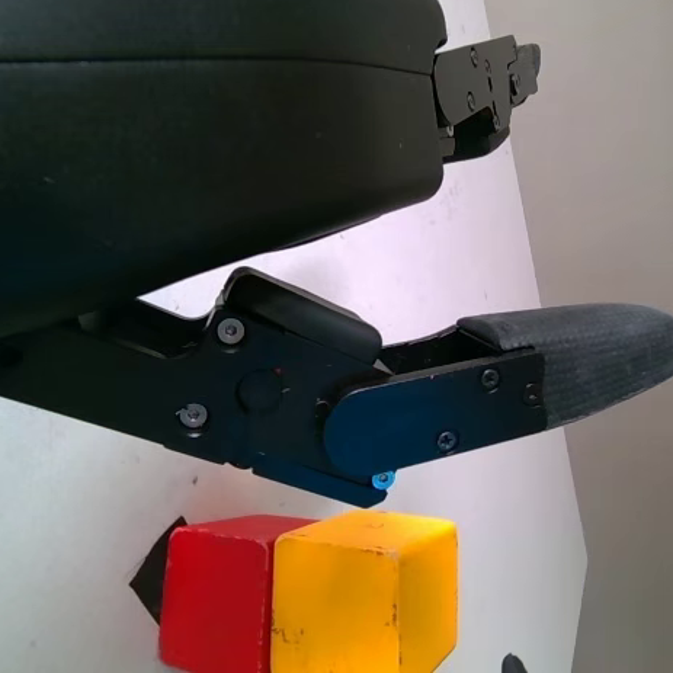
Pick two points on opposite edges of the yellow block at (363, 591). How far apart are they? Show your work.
Actual size: about 6.4 cm
Opposite edges: (273, 591), (457, 591)
Size in pixels = 457 - 273 = 184 px
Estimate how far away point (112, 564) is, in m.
0.18
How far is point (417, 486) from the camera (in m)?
0.39
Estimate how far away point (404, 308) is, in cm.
37.9
